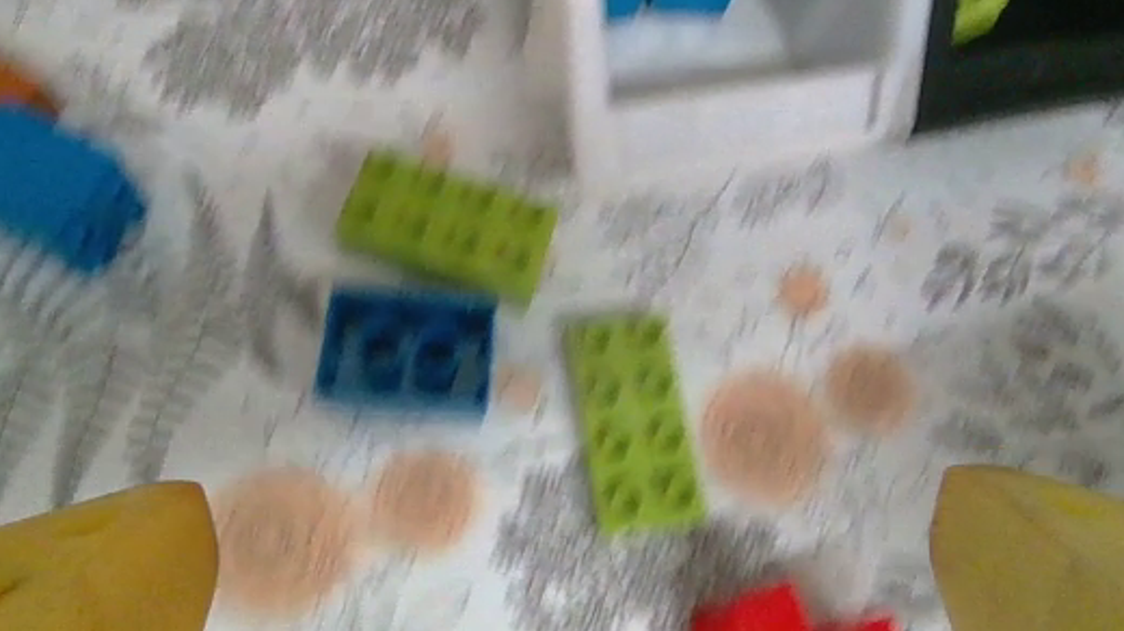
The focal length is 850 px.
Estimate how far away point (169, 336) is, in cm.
25.0
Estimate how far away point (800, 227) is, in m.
0.300
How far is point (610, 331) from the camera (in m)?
0.258
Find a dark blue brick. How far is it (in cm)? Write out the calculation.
Location: (403, 348)
Opposite edges: (323, 345), (493, 355)
Apparent size = √((493 - 323)² + (355 - 345)²) = 170 px
Actual size ≈ 4.8 cm
Depth = focal length × actual size / apparent size = 850 × 4.8 / 170 = 24.0 cm
